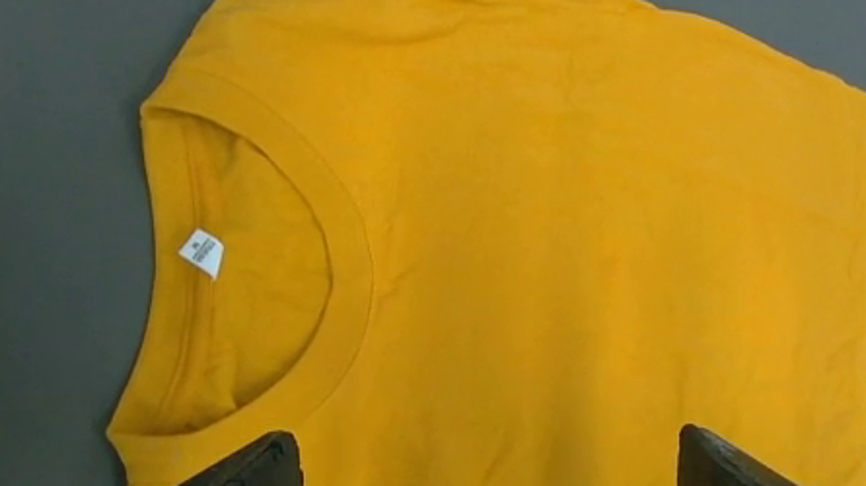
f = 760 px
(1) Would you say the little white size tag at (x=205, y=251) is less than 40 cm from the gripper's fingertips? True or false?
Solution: True.
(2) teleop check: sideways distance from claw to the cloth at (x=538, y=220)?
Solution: Right by 2.7 cm.
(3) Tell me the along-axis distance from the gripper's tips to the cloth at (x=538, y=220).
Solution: 23.4 cm.
